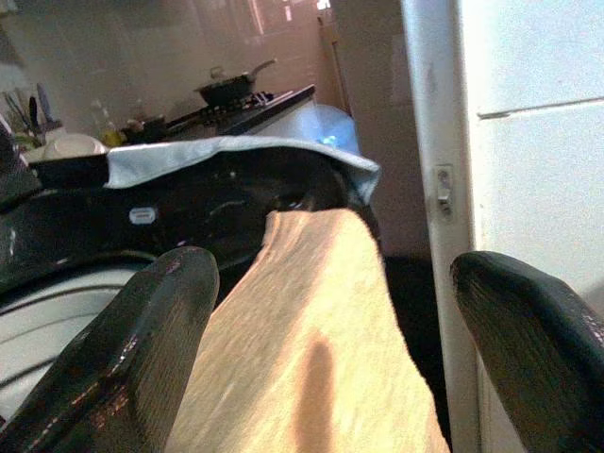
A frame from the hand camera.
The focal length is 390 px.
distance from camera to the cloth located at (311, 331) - 17.8 cm
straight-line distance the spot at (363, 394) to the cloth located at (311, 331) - 5.6 cm
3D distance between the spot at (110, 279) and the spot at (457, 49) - 42.3 cm
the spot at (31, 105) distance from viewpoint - 100.3 cm
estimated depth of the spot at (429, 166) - 36.0 cm
